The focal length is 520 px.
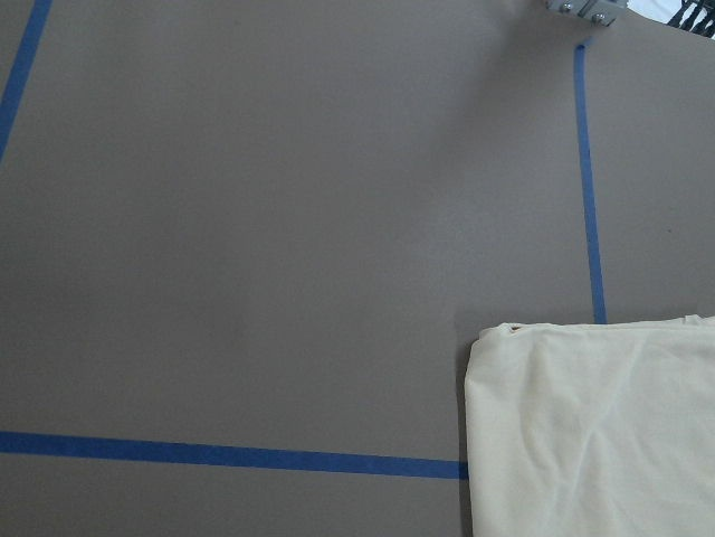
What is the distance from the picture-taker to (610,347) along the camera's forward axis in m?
0.356

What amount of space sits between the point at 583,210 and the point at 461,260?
0.371 feet

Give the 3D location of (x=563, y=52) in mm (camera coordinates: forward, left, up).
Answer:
(432, -171, 183)

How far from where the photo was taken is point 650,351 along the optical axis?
0.366 m

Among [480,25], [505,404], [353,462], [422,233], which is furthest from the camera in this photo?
[480,25]

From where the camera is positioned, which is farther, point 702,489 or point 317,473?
point 702,489

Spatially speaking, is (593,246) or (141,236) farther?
(593,246)

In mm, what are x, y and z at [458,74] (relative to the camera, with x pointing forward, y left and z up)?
(396, -77, 150)

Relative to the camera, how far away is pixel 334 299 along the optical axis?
0.319 m

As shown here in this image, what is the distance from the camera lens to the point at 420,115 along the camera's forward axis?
1.234 feet

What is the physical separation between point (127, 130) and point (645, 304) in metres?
0.372

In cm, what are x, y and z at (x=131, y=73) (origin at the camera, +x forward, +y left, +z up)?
(32.9, 14.4, 12.6)

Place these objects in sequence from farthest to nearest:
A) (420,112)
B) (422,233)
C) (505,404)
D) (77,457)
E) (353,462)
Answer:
(420,112), (422,233), (505,404), (353,462), (77,457)

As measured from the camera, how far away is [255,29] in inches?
14.25

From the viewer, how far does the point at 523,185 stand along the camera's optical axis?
381 millimetres

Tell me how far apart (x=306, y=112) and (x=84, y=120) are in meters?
0.137

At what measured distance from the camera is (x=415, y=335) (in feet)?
1.068

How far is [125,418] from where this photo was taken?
27.2 cm

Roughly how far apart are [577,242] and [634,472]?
158 millimetres

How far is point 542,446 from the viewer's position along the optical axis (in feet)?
1.065

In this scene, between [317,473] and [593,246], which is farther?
[593,246]

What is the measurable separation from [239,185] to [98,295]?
104 mm

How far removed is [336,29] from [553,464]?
332 millimetres
